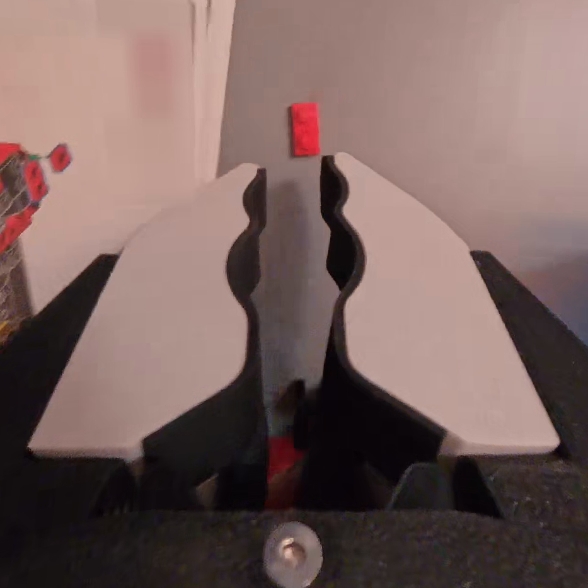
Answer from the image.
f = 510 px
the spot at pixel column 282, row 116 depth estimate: 0.15 metres
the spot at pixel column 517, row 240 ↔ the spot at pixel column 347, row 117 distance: 0.07 metres
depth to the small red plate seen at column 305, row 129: 0.15 metres
